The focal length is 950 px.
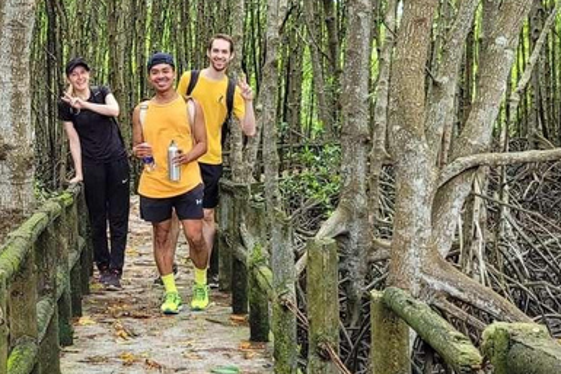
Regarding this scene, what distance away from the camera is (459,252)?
512cm

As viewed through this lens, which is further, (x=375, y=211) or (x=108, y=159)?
(x=108, y=159)

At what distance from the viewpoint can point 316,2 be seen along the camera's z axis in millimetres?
14939

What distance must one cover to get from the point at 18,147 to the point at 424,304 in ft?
6.33

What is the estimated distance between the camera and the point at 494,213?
699 centimetres

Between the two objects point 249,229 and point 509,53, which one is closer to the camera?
point 509,53

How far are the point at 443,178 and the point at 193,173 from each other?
6.64ft

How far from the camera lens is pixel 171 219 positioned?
18.3ft

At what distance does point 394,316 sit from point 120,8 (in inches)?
466

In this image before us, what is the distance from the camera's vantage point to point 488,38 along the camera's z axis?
4031mm

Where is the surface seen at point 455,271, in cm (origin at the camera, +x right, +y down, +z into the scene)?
(70, 34, 388)

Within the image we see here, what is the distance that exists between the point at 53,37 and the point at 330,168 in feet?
9.88

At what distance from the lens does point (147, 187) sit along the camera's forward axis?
5490 mm

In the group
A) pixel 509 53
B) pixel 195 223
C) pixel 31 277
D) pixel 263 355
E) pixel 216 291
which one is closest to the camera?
pixel 31 277

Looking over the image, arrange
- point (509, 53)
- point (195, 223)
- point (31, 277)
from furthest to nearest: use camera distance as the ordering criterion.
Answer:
point (195, 223)
point (509, 53)
point (31, 277)

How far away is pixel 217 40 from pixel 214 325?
1.67 meters

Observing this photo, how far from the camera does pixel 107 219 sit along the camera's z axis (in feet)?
20.5

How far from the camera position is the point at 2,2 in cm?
355

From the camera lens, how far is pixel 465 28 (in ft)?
12.6

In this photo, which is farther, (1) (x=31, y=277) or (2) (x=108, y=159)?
(2) (x=108, y=159)

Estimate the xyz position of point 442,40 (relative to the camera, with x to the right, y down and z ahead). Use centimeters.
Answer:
(134, -122, 805)

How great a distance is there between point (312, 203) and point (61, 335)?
10.3 feet

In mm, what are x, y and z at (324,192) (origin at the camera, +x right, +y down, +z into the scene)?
(340, 47, 7510)
